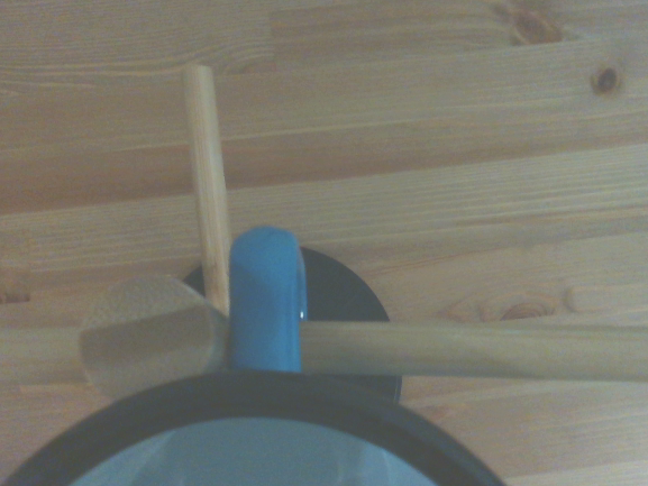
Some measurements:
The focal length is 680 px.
[INFO] farther from lens, the surface at (605, 403) or the post at (153, 338): the surface at (605, 403)
[INFO] point-to-point distance the surface at (605, 403)–the top pegs at (490, 350): 34.0 cm
[INFO] the surface at (591, 441) depth from viewpoint: 41.0 cm
[INFO] depth to the top pegs at (490, 350): 11.6 cm
[INFO] the surface at (321, 156) camera distance: 44.7 cm
[INFO] distance camera to the surface at (152, 264): 42.9 cm
[INFO] measured depth of the surface at (604, 349): 11.4 cm
[INFO] farther from lens, the surface at (5, 450) or the surface at (131, 308): the surface at (5, 450)
